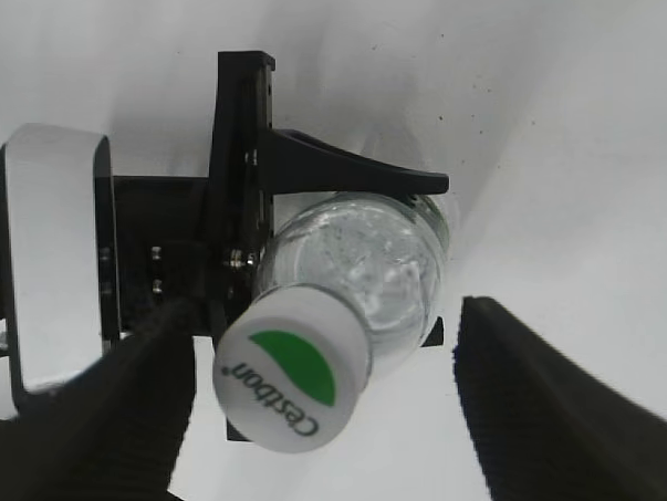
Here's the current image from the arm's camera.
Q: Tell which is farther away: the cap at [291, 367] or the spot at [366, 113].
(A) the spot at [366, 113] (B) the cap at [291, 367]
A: A
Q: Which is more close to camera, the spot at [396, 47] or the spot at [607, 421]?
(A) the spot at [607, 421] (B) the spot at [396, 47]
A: A
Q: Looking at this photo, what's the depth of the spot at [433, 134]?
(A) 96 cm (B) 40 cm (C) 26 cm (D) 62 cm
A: C
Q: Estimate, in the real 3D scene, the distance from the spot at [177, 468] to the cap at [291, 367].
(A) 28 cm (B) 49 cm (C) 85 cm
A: A
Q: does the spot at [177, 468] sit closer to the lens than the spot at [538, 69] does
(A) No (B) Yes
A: A
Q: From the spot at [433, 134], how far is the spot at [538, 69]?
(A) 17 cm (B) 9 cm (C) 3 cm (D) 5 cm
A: D
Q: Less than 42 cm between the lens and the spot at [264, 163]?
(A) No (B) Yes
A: B
